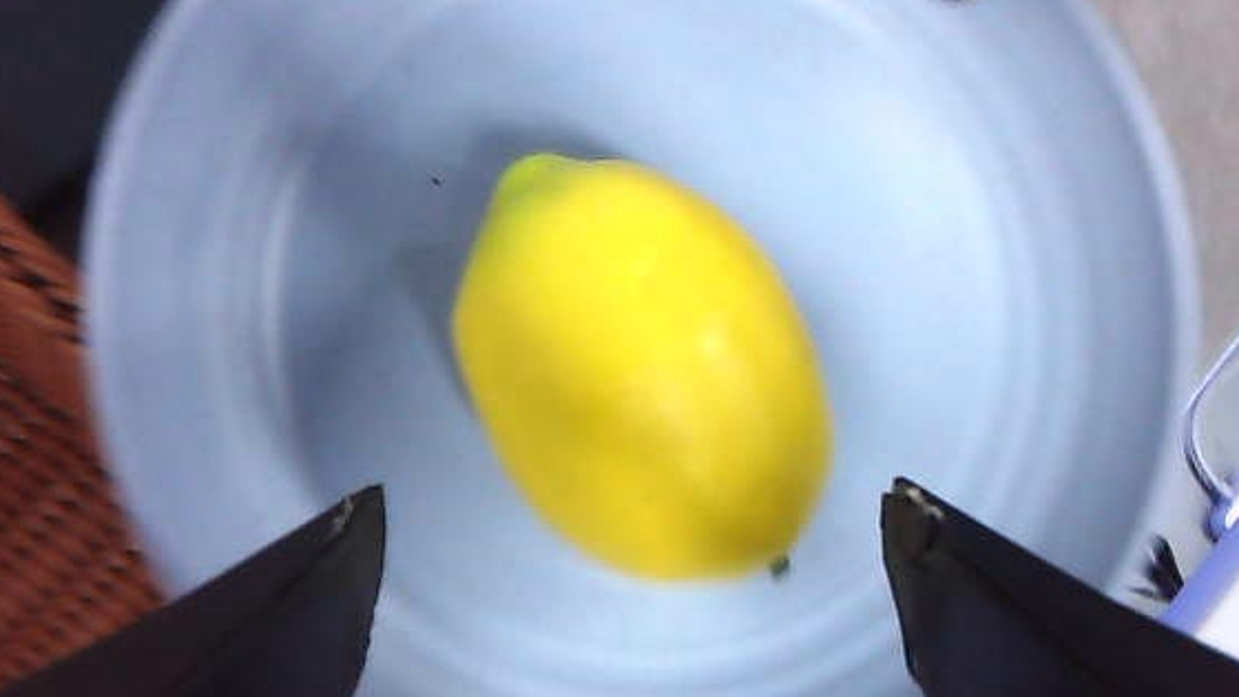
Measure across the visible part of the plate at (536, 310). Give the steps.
Real size ≈ 22.5 cm
Endpoints: (91, 310), (1193, 310)
Size in pixels = 1193 - 91 = 1102 px
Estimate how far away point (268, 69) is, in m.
0.22
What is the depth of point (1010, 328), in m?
0.23
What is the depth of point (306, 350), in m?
0.23
